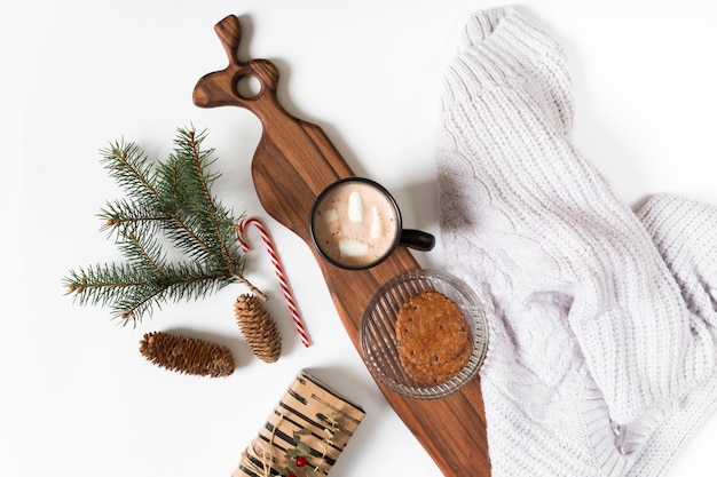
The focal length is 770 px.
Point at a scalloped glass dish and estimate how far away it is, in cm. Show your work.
Pixel: (388, 344)
Edges: (370, 371), (470, 288)
Apparent size = sqrt((470 - 370)**2 + (371 - 288)**2) = 130 px
True size ~ 12.6 cm
Depth = focal length * true size / apparent size = 770 * 12.6 / 130 = 74.6 cm
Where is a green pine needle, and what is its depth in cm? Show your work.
Pixel: (159, 227)
Edges: (125, 323), (201, 133)
Apparent size = sqrt((201 - 125)**2 + (323 - 133)**2) = 205 px
True size ~ 19.6 cm
Depth = focal length * true size / apparent size = 770 * 19.6 / 205 = 73.6 cm
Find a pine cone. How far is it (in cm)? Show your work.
Pixel: (187, 355)
Edges: (140, 343), (234, 366)
Apparent size = sqrt((234 - 140)**2 + (366 - 343)**2) = 97 px
True size ~ 9.4 cm
Depth = focal length * true size / apparent size = 770 * 9.4 / 97 = 74.6 cm
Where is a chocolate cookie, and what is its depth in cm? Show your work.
Pixel: (432, 338)
Edges: (427, 292), (436, 382)
Apparent size = sqrt((436 - 427)**2 + (382 - 292)**2) = 90 px
True size ~ 8.7 cm
Depth = focal length * true size / apparent size = 770 * 8.7 / 90 = 74.4 cm
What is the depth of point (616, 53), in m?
0.774
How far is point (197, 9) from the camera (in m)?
0.770
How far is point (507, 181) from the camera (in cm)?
73.5
